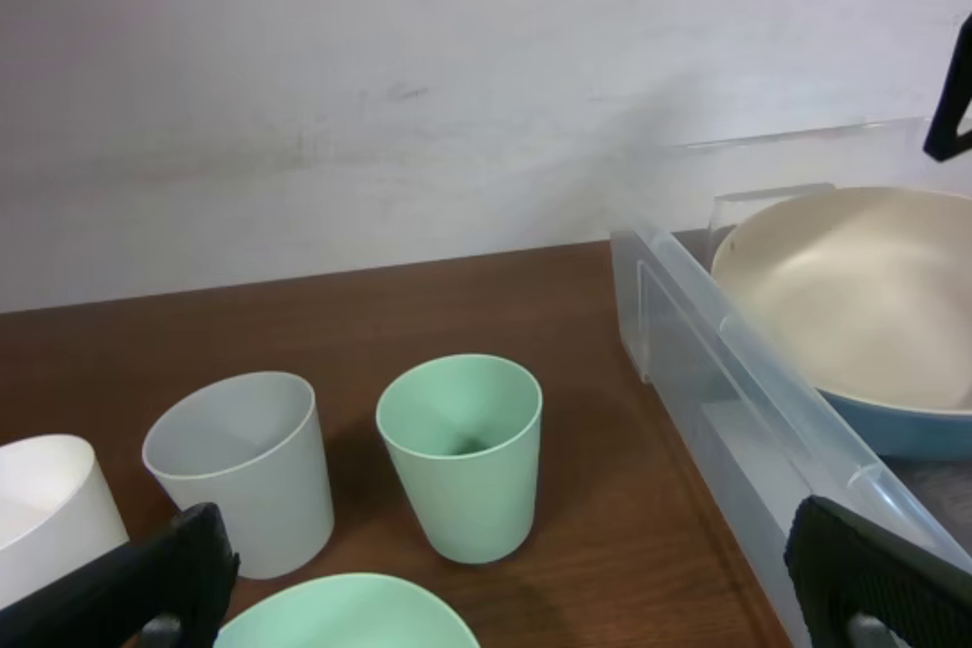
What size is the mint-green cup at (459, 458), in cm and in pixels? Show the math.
Real span ≈ 10.1 cm
Endpoints: (459, 355), (459, 560)
Span in pixels = 560 - 355 = 205 px
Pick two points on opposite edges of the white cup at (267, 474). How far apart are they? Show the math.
Real span ≈ 10.0 cm
Endpoints: (200, 391), (323, 543)
Span in pixels = √((323 - 200)² + (543 - 391)²) = 196 px
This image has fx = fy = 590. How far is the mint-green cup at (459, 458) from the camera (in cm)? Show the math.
Distance = focal length · real span / span in pixels = 590 · 10.1 / 205 = 29.1 cm
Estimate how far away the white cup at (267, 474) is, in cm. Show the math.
Distance = focal length · real span / span in pixels = 590 · 10.0 / 196 = 30.1 cm
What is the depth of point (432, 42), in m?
0.531
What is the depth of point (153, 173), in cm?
56.3
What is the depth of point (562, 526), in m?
0.308
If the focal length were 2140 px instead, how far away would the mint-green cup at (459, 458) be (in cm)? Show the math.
Distance = focal length · real span / span in pixels = 2140 · 10.1 / 205 = 105.4 cm
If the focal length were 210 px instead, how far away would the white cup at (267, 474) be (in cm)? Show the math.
Distance = focal length · real span / span in pixels = 210 · 10.0 / 196 = 10.7 cm
